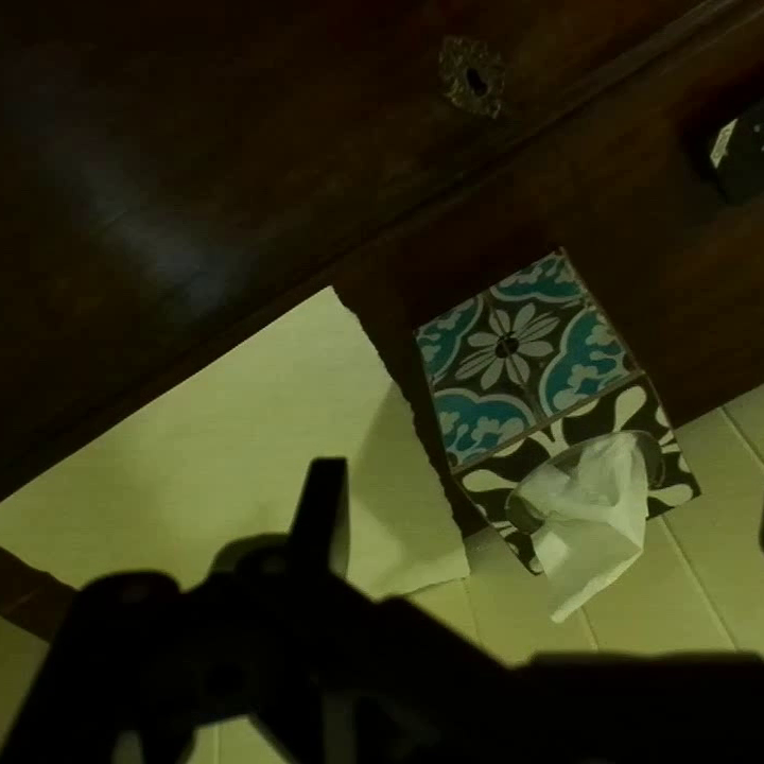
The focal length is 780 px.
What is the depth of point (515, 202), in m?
0.460
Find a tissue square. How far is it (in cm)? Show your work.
Pixel: (541, 385)
Edges: (449, 462), (639, 367)
Apparent span = √((639 - 449)² + (462 - 367)²) = 212 px
Actual span ≈ 10.7 cm
Distance from the camera = focal length · actual span / apparent span = 780 · 10.7 / 212 = 39.4 cm
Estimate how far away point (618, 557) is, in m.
0.412
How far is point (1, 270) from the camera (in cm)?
51.9
